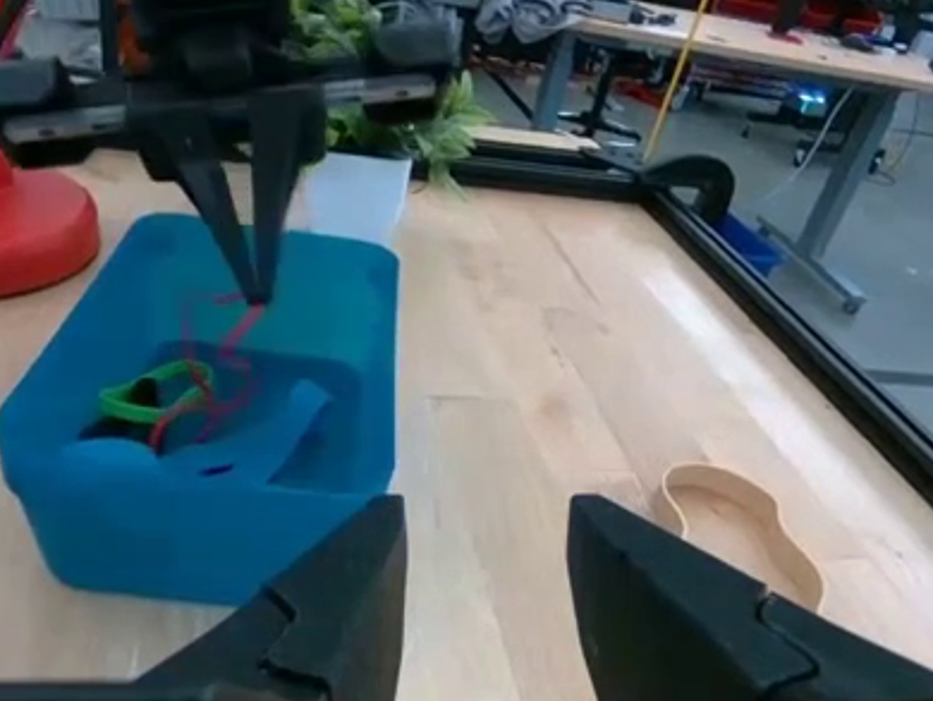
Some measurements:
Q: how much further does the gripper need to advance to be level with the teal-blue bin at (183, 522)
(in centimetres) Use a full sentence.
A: For the fingertips to be even with the teal-blue bin at (183, 522), the arm must advance 12.4 cm.
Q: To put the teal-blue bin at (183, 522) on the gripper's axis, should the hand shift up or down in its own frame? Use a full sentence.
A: To aim directly at the teal-blue bin at (183, 522), the end effector must shift, in its own frame, down.
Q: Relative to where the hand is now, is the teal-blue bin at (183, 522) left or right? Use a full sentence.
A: With respect to the fingers, the teal-blue bin at (183, 522) is located on the left.
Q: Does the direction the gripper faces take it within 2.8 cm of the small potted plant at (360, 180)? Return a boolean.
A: False
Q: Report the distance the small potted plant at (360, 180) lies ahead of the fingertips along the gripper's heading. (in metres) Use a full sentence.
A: Depth-wise, along the approach, the small potted plant at (360, 180) lies in front of the fingers by 0.410 m.
